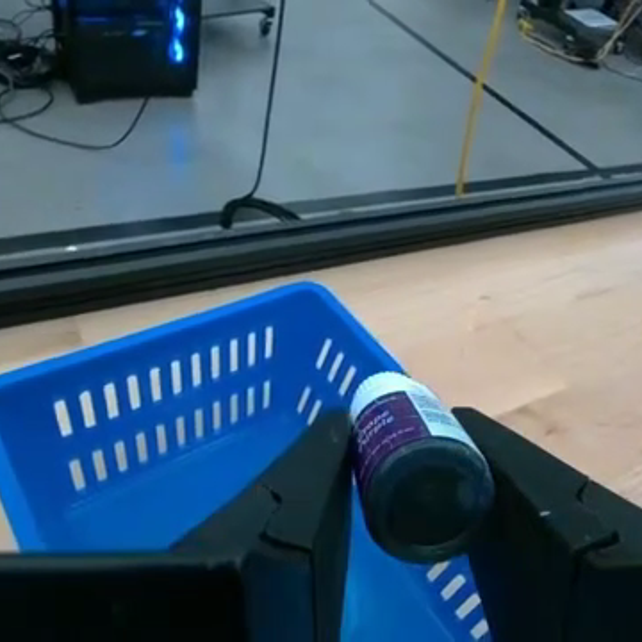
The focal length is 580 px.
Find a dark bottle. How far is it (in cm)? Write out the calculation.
Location: (412, 468)
Edge pixels: (355, 481), (478, 449)
Span in pixels = sqrt((478 - 355)**2 + (481 - 449)**2) = 127 px
True span ~ 1.8 cm
Depth = focal length * true span / span in pixels = 580 * 1.8 / 127 = 8.2 cm
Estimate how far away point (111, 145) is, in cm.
187.9
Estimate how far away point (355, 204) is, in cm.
192.6
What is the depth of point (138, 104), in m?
2.109
